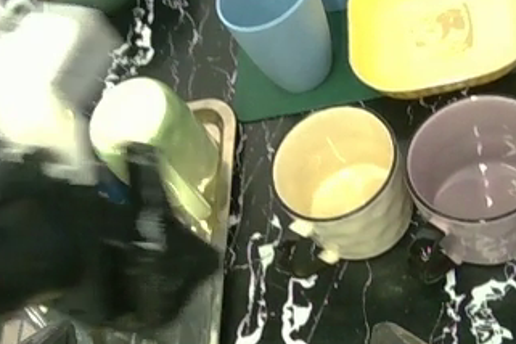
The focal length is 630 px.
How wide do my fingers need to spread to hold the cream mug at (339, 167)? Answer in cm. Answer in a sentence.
The breadth of the cream mug at (339, 167) is about 8.6 centimetres.
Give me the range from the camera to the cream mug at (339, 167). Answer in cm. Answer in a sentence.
The z-distance from the camera to the cream mug at (339, 167) is 49.8 centimetres.
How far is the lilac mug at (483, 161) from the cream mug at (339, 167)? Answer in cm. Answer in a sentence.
The real-world distance between the lilac mug at (483, 161) and the cream mug at (339, 167) is approximately 10.6 centimetres.
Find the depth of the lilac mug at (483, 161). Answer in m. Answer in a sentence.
The camera is separated from the lilac mug at (483, 161) by 0.454 metres.
